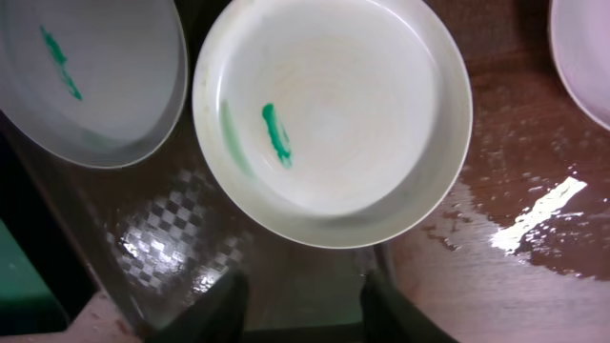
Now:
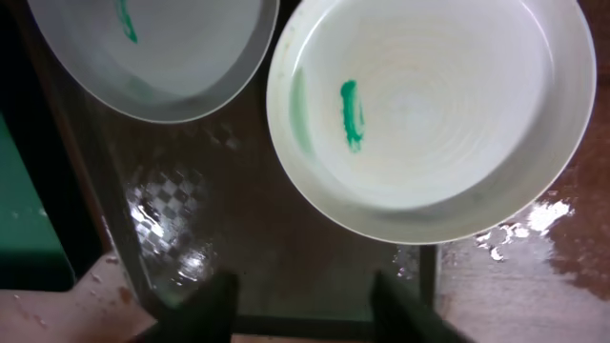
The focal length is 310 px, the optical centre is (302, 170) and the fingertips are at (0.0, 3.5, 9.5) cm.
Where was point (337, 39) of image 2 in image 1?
[248, 69]
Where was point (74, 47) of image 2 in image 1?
[30, 112]
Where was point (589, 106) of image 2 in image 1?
[469, 98]
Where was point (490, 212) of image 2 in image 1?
[417, 208]
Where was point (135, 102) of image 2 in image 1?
[93, 153]
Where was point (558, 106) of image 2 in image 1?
[449, 102]
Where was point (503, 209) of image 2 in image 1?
[427, 203]
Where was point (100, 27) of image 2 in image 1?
[49, 91]
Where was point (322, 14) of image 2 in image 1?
[229, 50]
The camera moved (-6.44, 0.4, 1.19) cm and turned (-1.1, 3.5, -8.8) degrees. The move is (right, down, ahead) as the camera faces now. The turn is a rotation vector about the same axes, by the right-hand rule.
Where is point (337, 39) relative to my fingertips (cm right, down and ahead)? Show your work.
Same point in image 1: (248, 69)
Lens distortion: small
Without the rotation = (248, 69) rotated by (1.1, -3.5, 8.8) degrees = (245, 53)
Disparity in x = 245 − 337 = -92 px
Pixels from centre = 245 − 302 = -57 px
Depth = (focal length × move right − pixels from centre × move ahead) / disparity = (310 × (-6.44) − (-57) × 1.19) / (-92) = (-1996.4 − (-67.83)) / (-92) = -1928.57 / (-92) = 21.0 cm
Right of the camera = (x − centre x) × depth / focal length = (337 − 302) × 21.0 / 310 = 2.4 cm
Down from the camera = (y − centre y) × depth / focal length = (39 − 170) × 21.0 / 310 = -8.9 cm
From the fingertips = (right, down, depth) − fingertips = (2.4, -8.9, 21.0) − (0.0, 3.5, 9.5) = (2.4, -12.4, 11.5) cm
Is that point where the fingertips would close? no
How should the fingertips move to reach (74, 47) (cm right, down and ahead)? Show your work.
Same point in image 1: (30, 112)
Lens distortion: small
Without the rotation = (30, 112) rotated by (1.1, -3.5, 8.8) degrees = (7, 57)
Disparity in x = 7 − 74 = -67 px
Pixels from centre = 7 − 302 = -295 px
Depth = (focal length × move right − pixels from centre × move ahead) / disparity = (310 × (-6.44) − (-295) × 1.19) / (-67) = (-1996.4 − (-351.05)) / (-67) = -1645.35 / (-67) = 24.6 cm
Right of the camera ≈ -18.3 cm
Down from the camera ≈ -9.9 cm
From the fingertips = (right, down, depth) − fingertips = (-18.3, -9.9, 24.6) − (0.0, 3.5, 9.5) = (-18.3, -13.4, 15.1) cm
Is that point where the fingertips would close? no
